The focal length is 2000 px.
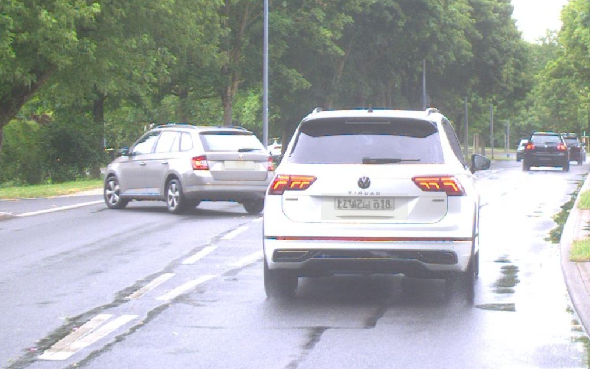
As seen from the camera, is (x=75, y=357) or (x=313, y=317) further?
(x=313, y=317)

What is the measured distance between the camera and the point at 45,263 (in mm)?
20653

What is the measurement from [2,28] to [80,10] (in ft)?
16.8

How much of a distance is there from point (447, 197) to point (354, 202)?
75 cm

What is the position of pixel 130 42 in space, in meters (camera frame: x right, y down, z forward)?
(-4.31, -3.67, 52.05)

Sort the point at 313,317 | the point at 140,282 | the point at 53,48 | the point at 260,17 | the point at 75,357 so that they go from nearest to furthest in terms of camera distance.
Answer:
the point at 75,357, the point at 313,317, the point at 140,282, the point at 53,48, the point at 260,17

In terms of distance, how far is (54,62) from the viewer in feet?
179

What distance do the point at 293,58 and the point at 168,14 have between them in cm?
1357

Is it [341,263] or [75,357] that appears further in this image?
[341,263]

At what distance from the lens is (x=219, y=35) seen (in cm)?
5994

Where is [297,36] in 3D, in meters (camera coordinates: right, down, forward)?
(0.08, -5.03, 68.41)

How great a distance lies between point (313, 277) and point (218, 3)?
44.1 metres

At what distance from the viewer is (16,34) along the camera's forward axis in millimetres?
44591

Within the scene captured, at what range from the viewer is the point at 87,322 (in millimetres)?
14965

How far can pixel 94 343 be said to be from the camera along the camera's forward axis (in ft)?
44.0

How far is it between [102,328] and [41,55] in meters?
36.9

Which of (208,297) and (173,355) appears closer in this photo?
(173,355)

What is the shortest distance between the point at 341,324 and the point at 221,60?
49.7m

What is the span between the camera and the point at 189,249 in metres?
23.1

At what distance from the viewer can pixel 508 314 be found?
15905 millimetres

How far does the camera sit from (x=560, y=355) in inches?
513

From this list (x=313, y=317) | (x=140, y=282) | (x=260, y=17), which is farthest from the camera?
(x=260, y=17)

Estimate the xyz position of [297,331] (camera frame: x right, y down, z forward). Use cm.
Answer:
(2, 117, 1612)
